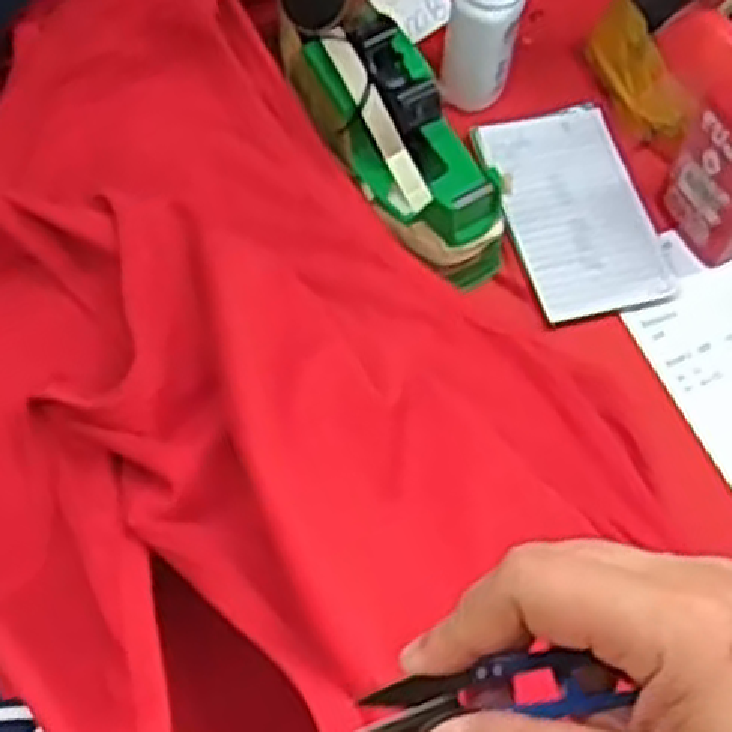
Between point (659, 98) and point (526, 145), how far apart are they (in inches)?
3.13

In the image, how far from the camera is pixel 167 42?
637mm

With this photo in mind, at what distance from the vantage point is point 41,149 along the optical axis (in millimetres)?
652

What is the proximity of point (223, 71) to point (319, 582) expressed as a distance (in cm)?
32.5

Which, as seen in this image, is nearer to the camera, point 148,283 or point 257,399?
point 257,399

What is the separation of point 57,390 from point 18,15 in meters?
0.221

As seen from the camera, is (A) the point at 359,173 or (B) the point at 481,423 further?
(A) the point at 359,173

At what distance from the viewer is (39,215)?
594 millimetres

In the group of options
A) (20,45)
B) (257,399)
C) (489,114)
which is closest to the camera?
(257,399)

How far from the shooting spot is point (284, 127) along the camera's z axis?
0.653 m

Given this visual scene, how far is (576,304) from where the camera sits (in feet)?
2.177

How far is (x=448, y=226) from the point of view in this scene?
623 mm

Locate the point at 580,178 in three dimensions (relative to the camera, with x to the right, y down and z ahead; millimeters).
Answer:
(126, -110, 701)

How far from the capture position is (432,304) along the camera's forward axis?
0.610m

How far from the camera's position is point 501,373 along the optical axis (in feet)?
1.960

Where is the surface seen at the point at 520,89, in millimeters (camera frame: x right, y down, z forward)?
(95, -171, 741)

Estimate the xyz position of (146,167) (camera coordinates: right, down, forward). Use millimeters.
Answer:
(-120, -109, 654)

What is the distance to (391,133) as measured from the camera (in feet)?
2.112

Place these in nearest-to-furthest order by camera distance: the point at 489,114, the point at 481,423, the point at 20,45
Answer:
1. the point at 481,423
2. the point at 20,45
3. the point at 489,114

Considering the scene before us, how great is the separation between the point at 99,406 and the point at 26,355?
7.6cm

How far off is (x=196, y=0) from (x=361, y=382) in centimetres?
22.7

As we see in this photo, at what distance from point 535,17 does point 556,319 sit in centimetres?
22.2

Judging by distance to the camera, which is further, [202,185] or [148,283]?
[202,185]
